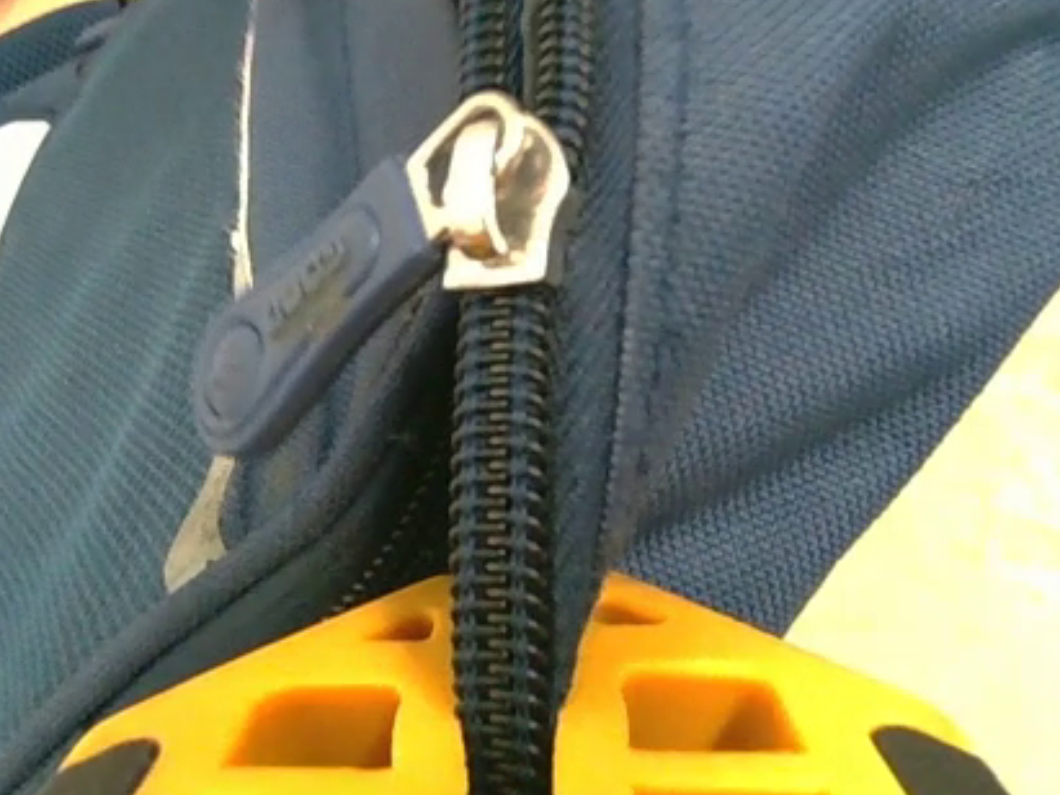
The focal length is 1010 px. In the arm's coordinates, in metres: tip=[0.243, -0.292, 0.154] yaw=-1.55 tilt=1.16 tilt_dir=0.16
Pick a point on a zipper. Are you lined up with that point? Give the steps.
Zipper: at (511, 406)
Going straight down, the gripper lands at: (518, 625)
Gap right in the image ~ 0.009 m
Gap up in the image ~ 0.006 m
Image right, in the arm's axes = (cos(yaw), sin(yaw)) = (cos(-1.55), sin(-1.55)) = (0.021, -1.000)
Image up, in the arm's axes = (-sin(yaw), cos(yaw)) = (1.000, 0.021)
Move = gap right * image right + gap up * image up = 0.009 * (0.021, -1.000) + 0.006 * (1.000, 0.021) = (0.006, -0.009) m
New position = tip + move = (0.243, -0.292) + (0.006, -0.009) = (0.249, -0.301) m
Length of the move = sqrt(0.006**2 + (-0.009)**2) = 0.011 m
Lined up (within 0.02 m)? 0.011 < 0.02, so yes
